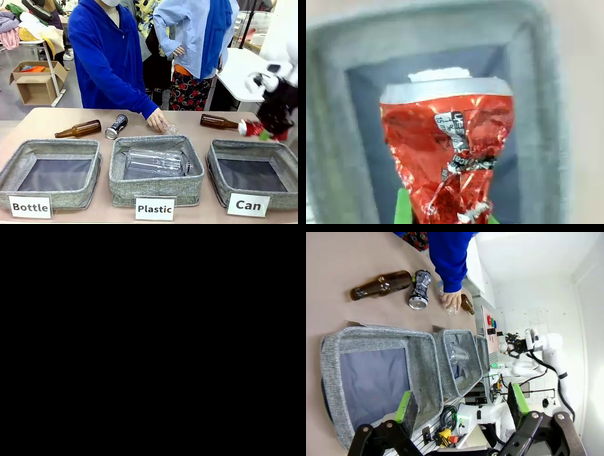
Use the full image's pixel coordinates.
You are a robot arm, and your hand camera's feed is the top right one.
pixel 556,69 depth value ... 9.5 inches.
depth of the crushed red can at 448,174 ... 4.4 inches.
real distance pixel 373,142 to the crushed red can at 448,174 ... 9.2 inches.
pixel 494,201 distance from lens ... 13.4 inches.
distance from camera to pixel 546,151 ... 12.3 inches.
spatial distance pixel 556,69 to pixel 546,151 ... 3.9 inches.
camera-to-pixel 373,142 distance ... 13.0 inches.
pixel 543,221 observed depth ... 13.1 inches.
